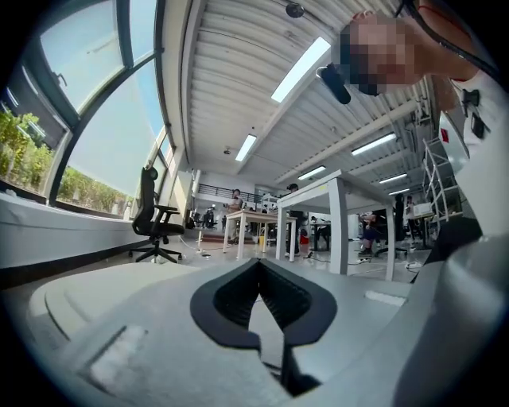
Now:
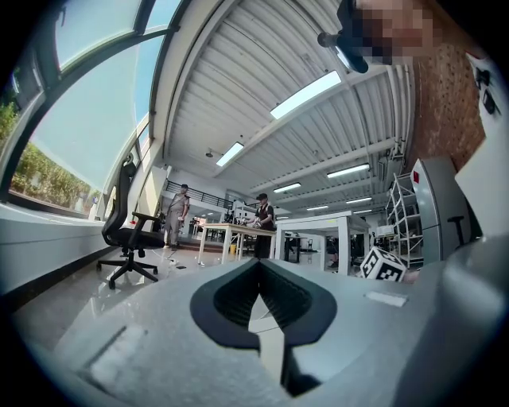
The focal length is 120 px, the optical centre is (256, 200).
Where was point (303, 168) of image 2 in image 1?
[325, 150]
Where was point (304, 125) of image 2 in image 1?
[312, 102]
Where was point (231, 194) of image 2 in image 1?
[260, 188]
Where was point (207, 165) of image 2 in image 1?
[229, 163]
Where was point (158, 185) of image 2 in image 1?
[185, 187]
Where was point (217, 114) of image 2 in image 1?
[225, 113]
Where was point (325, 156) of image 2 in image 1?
[345, 132]
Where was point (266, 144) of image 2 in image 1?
[279, 130]
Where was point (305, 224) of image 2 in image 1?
[300, 197]
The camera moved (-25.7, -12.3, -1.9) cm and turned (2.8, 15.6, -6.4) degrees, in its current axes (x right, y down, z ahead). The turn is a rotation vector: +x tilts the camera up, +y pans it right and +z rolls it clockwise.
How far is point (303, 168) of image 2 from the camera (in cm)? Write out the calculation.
Same point in image 1: (325, 150)
Lens distortion: too large to triangulate
Estimated depth ~ 361.0 cm
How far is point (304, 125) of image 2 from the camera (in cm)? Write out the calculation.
Same point in image 1: (312, 102)
Lens distortion: too large to triangulate
Estimated depth ~ 214.9 cm
